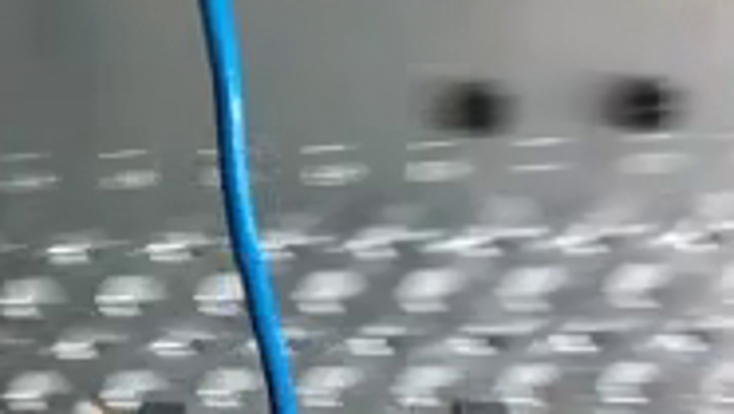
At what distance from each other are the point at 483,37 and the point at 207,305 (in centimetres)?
7.3

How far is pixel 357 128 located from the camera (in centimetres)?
22.4

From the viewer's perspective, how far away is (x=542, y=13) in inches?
8.62

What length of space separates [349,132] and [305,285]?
1.23 inches

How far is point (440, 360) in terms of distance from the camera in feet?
0.77

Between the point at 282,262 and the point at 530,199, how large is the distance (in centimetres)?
4.9

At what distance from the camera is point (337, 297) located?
0.760 feet

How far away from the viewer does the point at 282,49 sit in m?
0.22

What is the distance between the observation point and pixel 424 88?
0.22 metres

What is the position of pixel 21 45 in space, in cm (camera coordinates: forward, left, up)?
(22.2, 6.4, 3.0)

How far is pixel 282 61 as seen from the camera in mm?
222

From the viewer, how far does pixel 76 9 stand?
220 millimetres

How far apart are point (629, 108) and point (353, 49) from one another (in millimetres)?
52

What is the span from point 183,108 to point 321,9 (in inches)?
1.24

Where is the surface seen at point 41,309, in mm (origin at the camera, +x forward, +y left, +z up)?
(233, 65, -20)

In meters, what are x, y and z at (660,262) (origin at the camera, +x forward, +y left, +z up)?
(0.229, -0.056, -0.011)

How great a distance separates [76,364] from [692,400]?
4.83 inches

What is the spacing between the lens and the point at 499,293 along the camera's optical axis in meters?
0.23
